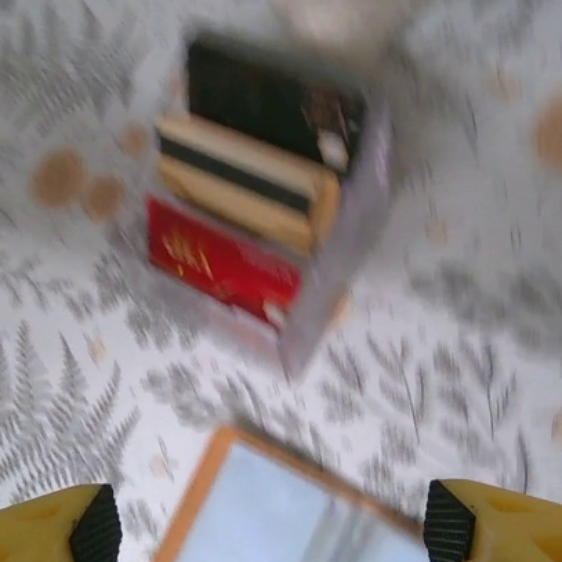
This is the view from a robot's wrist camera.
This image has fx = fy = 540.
tell me up or down in the wrist image to point at the dark VIP card at column 264, row 100
up
What is the projected distance from the fingertips to the dark VIP card at column 264, row 100 along the approach direction in centimeters?
16.5
How much farther forward along the approach axis is the red VIP card at column 224, row 265 than the fingertips in centimeters?
15.5
Does reaching the red VIP card at column 224, row 265 mean moving the hand left or right?
left
